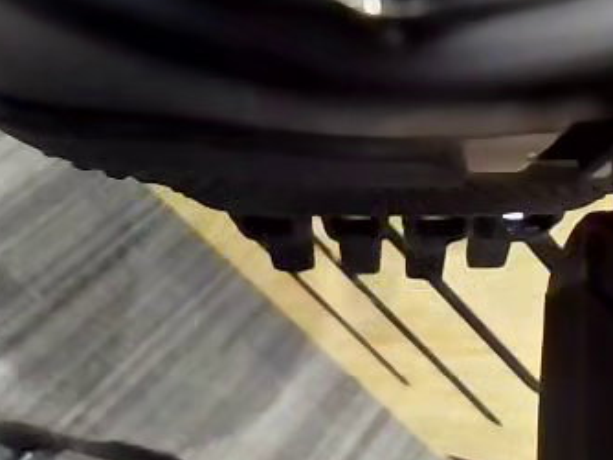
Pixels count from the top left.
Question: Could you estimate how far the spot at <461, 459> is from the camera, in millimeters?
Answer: The distance between the lens and the spot at <461, 459> is 645 millimeters.

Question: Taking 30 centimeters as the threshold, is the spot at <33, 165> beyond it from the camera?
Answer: yes

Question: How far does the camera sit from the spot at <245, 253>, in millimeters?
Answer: The spot at <245, 253> has a depth from the camera of 584 millimeters.

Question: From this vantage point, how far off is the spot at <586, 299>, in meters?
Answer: Looking through the camera, the spot at <586, 299> is about 0.058 meters away.

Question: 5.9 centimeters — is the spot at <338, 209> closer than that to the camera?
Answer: no

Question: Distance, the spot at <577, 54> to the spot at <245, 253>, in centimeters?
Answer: The distance of the spot at <577, 54> from the spot at <245, 253> is about 54.9 centimeters.

